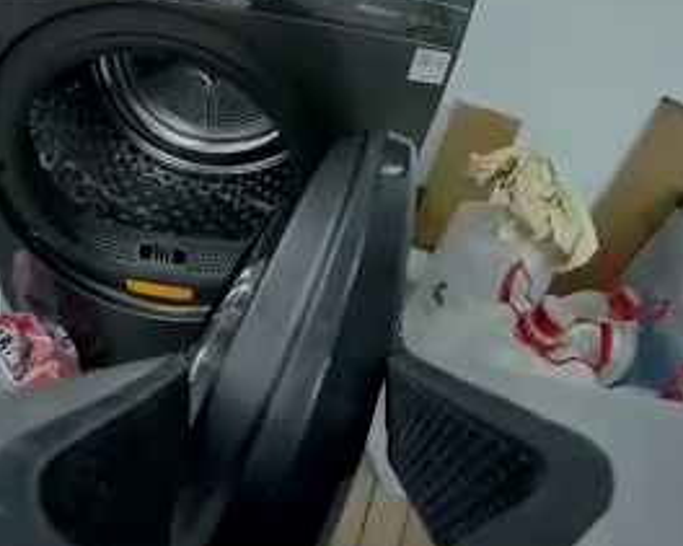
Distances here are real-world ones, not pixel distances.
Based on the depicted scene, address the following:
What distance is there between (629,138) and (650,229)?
33.1 cm

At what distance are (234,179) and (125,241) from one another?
0.194 metres

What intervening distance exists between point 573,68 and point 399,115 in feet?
2.749

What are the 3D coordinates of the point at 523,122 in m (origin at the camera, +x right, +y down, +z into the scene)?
(0.529, -0.399, 1.020)

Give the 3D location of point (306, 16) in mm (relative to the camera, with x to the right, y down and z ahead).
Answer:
(-26, -217, 285)

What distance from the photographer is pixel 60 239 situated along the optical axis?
49.1 cm

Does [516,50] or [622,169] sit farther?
[622,169]

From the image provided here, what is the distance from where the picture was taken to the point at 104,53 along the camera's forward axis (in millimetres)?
287

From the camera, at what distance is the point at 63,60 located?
285 mm

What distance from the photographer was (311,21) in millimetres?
290

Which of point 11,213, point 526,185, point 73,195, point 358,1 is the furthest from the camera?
point 526,185

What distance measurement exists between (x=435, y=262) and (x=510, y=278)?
34.9cm

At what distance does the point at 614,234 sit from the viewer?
3.844ft

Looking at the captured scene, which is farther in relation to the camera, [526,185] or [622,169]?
[622,169]

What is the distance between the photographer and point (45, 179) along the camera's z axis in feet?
1.468

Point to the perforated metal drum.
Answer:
[159, 130]

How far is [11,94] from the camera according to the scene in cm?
30.4

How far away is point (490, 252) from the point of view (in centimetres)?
81.9
